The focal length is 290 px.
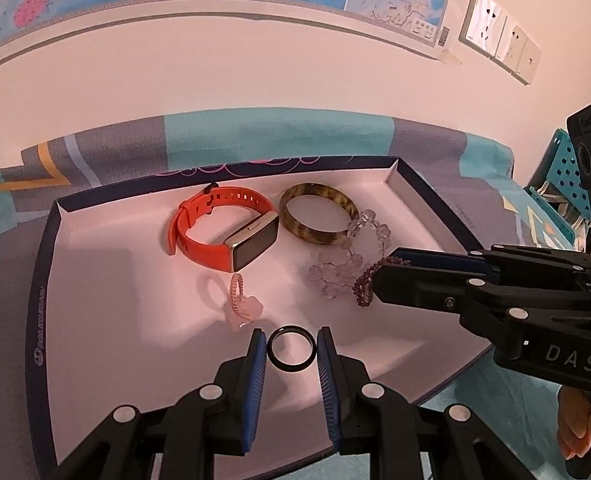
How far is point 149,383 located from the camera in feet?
0.380

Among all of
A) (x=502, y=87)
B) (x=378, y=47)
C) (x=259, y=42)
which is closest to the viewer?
(x=259, y=42)

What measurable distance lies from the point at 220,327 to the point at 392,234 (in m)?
0.153

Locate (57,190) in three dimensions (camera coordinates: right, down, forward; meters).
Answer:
(-0.220, -0.052, 0.198)

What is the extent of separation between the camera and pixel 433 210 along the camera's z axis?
23.7cm

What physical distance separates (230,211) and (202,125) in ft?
0.300

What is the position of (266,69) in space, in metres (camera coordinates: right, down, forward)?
(-0.026, -0.160, 0.235)

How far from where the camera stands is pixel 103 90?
181 millimetres

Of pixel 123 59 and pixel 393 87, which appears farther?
pixel 393 87

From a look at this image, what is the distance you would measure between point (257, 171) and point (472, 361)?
19.3 cm

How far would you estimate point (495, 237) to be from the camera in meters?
0.267

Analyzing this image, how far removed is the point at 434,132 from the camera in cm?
35.2

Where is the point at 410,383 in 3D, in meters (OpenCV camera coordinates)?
(0.067, 0.081, 0.141)

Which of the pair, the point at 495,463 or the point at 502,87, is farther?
the point at 502,87

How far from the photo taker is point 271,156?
275mm

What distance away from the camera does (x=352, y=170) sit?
0.824 feet

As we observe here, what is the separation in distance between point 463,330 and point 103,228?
268 millimetres

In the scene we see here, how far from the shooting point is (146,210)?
0.613 ft

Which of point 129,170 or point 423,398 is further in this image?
point 129,170

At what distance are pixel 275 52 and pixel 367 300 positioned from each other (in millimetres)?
225

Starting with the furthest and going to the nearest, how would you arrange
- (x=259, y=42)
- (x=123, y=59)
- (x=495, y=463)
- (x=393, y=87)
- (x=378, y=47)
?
(x=393, y=87) → (x=378, y=47) → (x=259, y=42) → (x=123, y=59) → (x=495, y=463)

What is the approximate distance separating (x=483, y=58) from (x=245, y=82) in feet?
1.144

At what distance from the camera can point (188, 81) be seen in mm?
214
